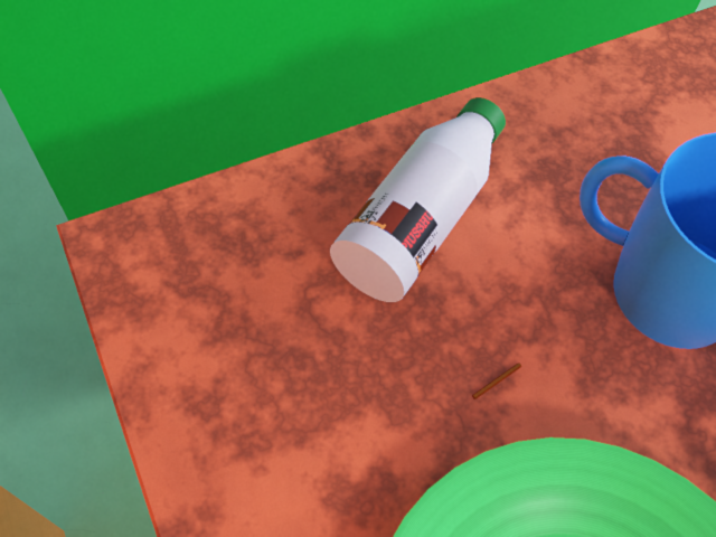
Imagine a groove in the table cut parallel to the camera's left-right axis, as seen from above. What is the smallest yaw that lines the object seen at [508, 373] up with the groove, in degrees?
36 degrees
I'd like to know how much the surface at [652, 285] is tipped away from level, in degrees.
86 degrees
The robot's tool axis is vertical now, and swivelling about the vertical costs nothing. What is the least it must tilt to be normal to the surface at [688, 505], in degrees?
29 degrees
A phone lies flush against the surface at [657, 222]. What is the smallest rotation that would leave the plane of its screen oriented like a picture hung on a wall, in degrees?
1 degree
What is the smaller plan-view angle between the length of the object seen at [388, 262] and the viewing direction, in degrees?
29 degrees
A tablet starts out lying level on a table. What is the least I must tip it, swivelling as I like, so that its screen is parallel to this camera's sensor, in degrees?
30 degrees
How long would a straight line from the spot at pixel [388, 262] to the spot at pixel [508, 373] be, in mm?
96 millimetres
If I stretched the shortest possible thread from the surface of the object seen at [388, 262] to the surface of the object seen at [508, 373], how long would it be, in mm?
68 millimetres
